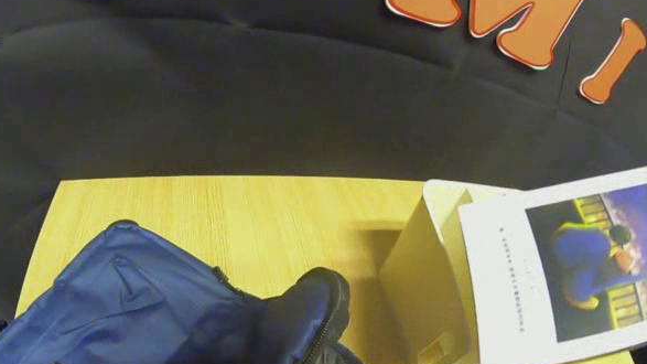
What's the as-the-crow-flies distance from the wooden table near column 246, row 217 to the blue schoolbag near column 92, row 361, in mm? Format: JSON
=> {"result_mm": 372}
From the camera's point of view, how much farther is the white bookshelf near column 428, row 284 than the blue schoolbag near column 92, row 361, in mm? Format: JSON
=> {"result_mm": 189}
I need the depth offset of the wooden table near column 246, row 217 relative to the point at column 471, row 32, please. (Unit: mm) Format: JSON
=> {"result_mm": 104}
